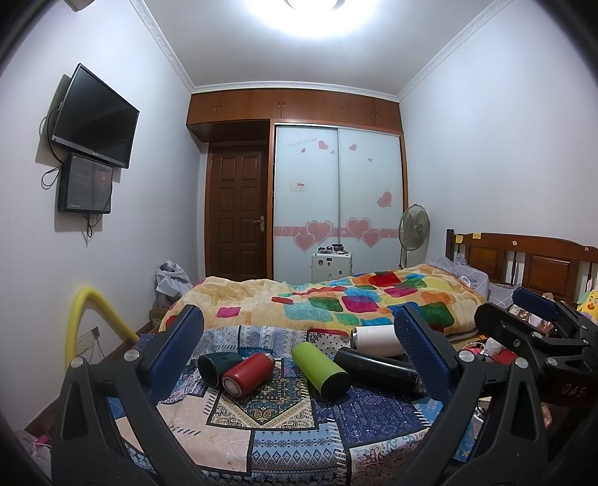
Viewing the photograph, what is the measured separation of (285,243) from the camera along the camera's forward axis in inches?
93.73

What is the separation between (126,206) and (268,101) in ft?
6.08

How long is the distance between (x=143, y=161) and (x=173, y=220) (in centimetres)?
79.0

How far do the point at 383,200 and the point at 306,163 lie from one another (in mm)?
933

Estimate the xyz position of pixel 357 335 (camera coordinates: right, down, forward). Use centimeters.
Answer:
(13.5, 22.1, 49.7)

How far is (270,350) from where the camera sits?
2.184 ft

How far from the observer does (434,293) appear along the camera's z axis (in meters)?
1.00

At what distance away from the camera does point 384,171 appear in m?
2.38

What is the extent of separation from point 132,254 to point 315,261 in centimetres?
154.0

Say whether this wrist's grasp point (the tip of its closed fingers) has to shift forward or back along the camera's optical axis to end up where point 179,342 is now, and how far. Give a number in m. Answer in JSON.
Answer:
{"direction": "back", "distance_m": 0.045}

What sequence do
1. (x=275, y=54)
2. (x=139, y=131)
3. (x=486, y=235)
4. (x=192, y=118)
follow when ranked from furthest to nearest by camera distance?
(x=192, y=118) → (x=275, y=54) → (x=139, y=131) → (x=486, y=235)

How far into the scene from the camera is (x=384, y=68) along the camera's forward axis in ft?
5.79

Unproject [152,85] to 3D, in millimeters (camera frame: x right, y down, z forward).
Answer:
(-1241, -1313, 1300)

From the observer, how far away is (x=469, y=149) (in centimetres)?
130.5

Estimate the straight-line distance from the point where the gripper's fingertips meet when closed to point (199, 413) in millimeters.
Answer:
357

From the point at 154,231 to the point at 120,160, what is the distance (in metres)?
0.80

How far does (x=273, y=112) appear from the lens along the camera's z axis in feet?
7.36

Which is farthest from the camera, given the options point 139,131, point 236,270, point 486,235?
point 236,270

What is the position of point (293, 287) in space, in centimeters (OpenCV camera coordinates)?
(-3.7, 27.3, 133.4)

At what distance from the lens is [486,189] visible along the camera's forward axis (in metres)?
1.19

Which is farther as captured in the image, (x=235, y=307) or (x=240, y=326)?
(x=235, y=307)

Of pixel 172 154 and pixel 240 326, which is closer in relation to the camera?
pixel 240 326

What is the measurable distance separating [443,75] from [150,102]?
2.57 meters

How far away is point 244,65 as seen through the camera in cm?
181.8

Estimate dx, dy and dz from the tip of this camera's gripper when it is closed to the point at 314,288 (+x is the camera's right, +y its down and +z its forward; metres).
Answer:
(0.083, 0.235, 1.146)

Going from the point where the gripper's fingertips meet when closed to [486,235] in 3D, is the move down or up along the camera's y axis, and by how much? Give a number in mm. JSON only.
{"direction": "up", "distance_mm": 70}

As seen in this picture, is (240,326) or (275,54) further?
(275,54)
